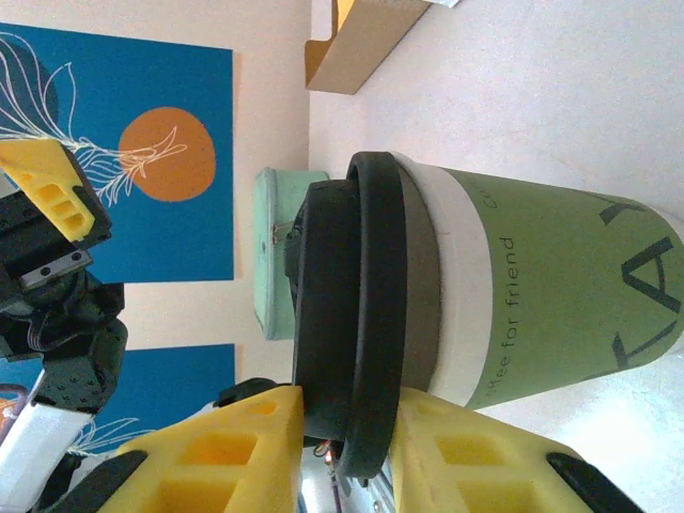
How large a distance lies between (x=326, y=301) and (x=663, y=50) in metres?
0.161

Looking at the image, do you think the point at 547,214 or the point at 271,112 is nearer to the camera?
the point at 547,214

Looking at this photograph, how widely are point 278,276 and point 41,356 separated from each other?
0.936ft

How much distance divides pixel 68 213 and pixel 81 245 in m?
0.029

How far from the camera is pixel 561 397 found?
0.200 meters

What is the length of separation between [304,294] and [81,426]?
0.424 m

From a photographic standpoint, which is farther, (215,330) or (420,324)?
(215,330)

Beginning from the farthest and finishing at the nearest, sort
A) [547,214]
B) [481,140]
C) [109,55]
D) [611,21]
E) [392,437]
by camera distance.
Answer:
[109,55]
[481,140]
[611,21]
[547,214]
[392,437]

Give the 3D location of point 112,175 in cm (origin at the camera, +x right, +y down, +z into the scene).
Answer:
(-38.8, -13.8, 71.1)

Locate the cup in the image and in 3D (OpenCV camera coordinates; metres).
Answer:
(534, 299), at (0.050, 0.011, 0.108)

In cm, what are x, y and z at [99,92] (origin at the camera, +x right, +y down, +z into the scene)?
(-39.8, -27.2, 69.0)

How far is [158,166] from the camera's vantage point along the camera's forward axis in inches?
28.72

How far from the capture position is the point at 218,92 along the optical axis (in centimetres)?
74.1

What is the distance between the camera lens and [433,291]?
0.097 metres

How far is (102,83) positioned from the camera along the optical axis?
2.262 feet

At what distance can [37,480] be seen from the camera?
1.414 ft

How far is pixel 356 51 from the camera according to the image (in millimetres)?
384

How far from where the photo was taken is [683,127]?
0.146 m
